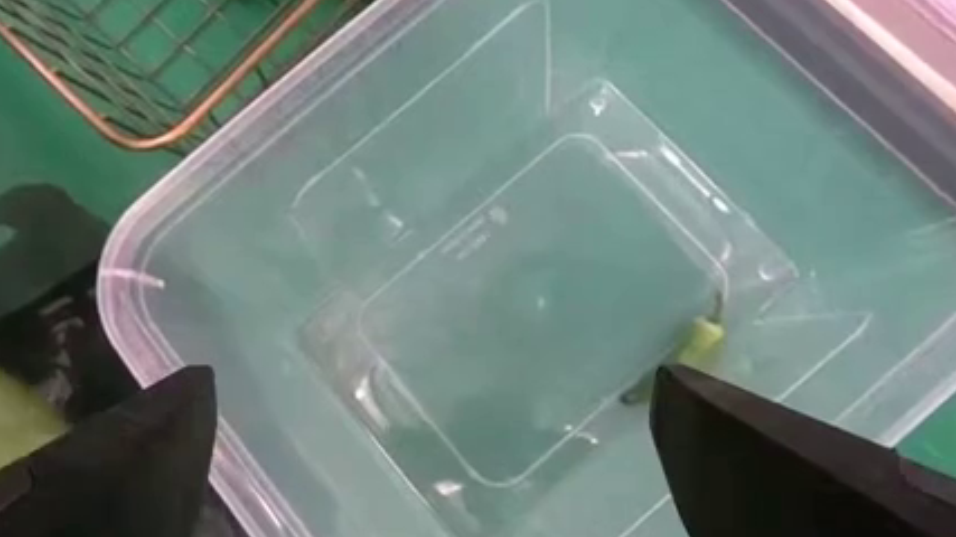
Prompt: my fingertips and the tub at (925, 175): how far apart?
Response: 33.8 centimetres.

